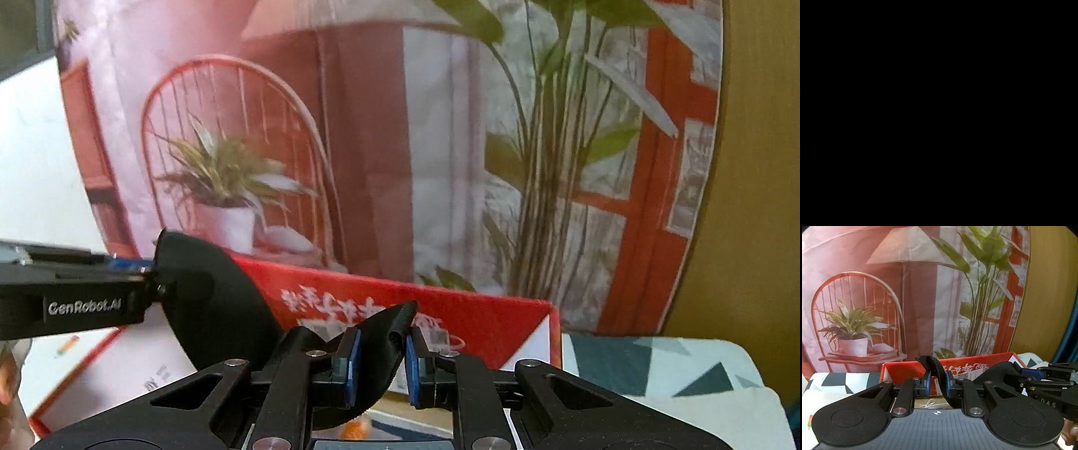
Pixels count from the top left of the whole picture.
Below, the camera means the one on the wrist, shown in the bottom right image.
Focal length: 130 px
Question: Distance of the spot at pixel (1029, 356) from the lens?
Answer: 485 mm

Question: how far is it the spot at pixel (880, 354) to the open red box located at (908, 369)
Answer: 295 mm

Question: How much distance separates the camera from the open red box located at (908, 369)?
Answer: 250 mm

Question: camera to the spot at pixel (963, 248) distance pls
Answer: 331 mm

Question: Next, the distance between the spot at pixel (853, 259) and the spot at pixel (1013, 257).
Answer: 570 mm

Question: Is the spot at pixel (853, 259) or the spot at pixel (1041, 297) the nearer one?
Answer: the spot at pixel (853, 259)

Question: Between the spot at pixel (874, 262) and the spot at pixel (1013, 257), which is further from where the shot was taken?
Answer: the spot at pixel (1013, 257)

